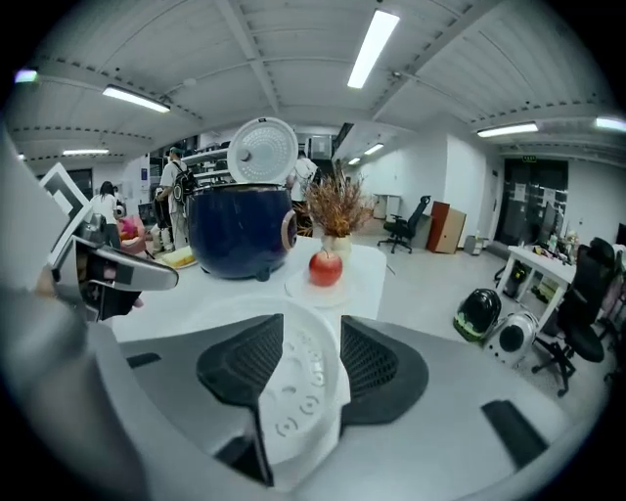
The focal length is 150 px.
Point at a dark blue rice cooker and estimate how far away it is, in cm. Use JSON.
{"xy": [242, 225], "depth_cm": 27.2}
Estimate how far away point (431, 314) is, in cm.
116.1
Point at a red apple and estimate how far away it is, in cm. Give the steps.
Position in the image: (325, 265)
Opposite edges: (325, 250), (325, 286)
Apparent size = 286 - 250 = 36 px
Physical size ≈ 7.8 cm
Distance from the camera = focal length · physical size / apparent size = 150 · 7.8 / 36 = 32.5 cm
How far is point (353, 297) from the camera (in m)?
0.29
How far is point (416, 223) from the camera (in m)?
2.35
